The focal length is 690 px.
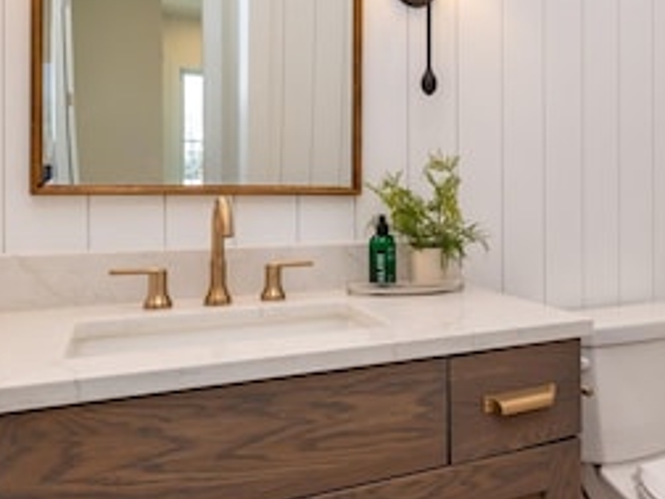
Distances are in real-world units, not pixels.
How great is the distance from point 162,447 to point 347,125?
848mm

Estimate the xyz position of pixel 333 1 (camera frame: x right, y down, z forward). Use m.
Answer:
(0.01, -0.57, 1.59)

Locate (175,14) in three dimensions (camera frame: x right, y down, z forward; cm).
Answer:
(-30, -48, 152)

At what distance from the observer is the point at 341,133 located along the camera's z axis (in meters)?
1.60

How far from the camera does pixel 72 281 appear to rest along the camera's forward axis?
1.48 meters

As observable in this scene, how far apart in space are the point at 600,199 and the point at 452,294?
1.91ft

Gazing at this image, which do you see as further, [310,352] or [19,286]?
[19,286]

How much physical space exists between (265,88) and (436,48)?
16.6 inches

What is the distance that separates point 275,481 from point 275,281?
0.52 m

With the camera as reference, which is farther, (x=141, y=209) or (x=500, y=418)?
(x=141, y=209)

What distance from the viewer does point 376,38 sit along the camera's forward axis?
1621 mm

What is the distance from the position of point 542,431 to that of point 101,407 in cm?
67

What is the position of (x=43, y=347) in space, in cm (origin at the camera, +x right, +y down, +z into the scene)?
(-39, 13, 115)

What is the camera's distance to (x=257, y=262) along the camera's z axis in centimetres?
156

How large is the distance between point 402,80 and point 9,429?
1061 mm

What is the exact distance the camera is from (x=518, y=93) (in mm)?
1715

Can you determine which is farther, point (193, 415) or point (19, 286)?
point (19, 286)

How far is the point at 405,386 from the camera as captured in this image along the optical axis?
108cm

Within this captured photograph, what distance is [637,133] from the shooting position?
1819mm

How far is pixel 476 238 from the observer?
162 cm

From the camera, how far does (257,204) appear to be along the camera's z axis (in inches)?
62.4
